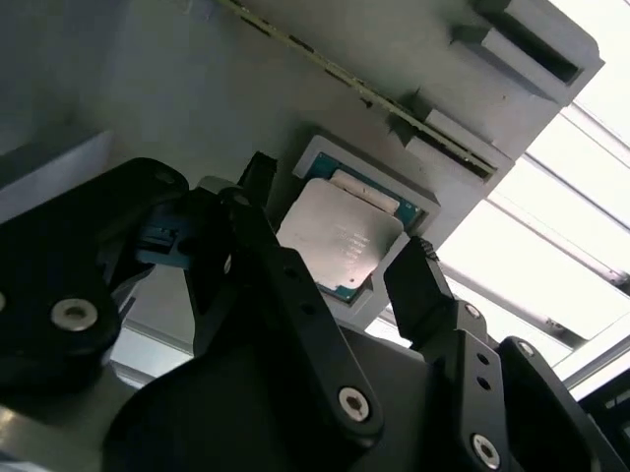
The spot at pixel (71, 30) appears at a camera distance of 5.2 inches.
From the look of it, the spot at pixel (300, 259) is 3.8 inches from the camera.
Between the spot at pixel (230, 359) and the spot at pixel (541, 340), the one more in the foreground is the spot at pixel (230, 359).
From the viewpoint of this photo, the spot at pixel (73, 317) is 2.3 inches away.
Along the camera's viewing axis, the spot at pixel (161, 270) is 7.2 inches out.
